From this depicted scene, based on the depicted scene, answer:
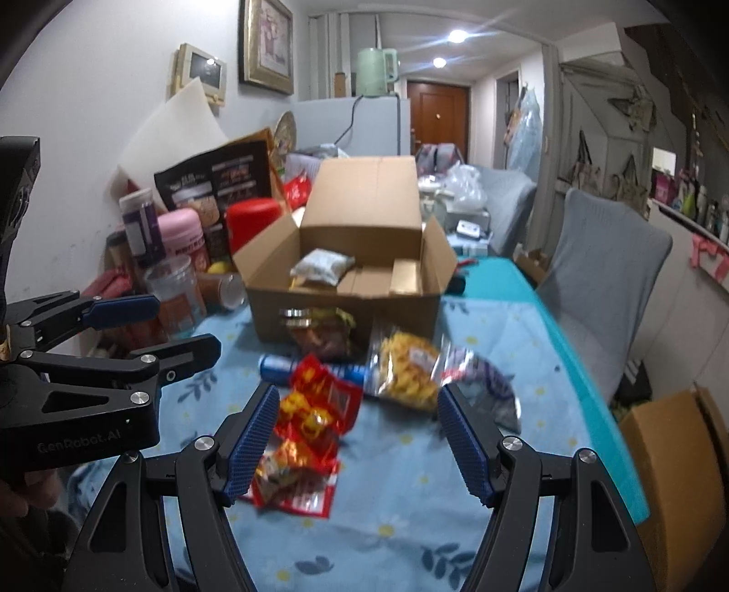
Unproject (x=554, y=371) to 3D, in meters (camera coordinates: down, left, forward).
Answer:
(0.078, -0.254, 0.294)

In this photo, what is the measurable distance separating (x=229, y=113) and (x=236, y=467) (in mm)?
974

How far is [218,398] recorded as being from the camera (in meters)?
0.288

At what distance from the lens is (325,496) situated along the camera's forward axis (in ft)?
0.649

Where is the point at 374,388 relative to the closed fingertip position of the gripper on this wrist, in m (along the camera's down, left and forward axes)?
(0.036, -0.014, 0.126)

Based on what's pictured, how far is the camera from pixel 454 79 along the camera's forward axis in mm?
2647

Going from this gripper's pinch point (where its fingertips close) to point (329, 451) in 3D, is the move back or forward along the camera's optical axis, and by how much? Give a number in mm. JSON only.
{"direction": "forward", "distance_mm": 103}

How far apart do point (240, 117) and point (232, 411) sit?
3.072 feet

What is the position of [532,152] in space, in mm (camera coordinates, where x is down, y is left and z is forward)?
(-1226, -1349, 1605)

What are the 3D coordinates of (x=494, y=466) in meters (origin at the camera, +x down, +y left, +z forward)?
(0.045, -0.039, 0.065)

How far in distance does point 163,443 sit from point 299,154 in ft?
2.501

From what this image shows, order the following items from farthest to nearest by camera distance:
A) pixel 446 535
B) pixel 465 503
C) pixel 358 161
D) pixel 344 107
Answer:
pixel 344 107 → pixel 358 161 → pixel 465 503 → pixel 446 535

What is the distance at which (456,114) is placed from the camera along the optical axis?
3048mm

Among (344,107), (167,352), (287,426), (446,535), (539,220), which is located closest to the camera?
(167,352)

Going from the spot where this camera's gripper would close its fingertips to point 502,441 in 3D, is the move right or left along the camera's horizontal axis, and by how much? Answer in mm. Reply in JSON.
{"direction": "right", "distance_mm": 44}

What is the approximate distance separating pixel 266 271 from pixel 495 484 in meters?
0.379

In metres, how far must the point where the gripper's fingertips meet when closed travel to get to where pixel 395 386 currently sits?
0.133

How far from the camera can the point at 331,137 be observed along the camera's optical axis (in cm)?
103.2

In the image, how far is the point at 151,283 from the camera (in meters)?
0.315

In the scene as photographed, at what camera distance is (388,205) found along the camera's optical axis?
0.522 m

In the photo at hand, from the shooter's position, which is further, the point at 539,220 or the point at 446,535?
the point at 539,220

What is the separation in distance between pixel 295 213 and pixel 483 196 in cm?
55.7

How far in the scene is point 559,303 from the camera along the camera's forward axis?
0.796m

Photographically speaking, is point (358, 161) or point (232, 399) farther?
point (358, 161)

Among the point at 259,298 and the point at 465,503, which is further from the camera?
the point at 259,298

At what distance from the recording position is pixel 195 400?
282 mm
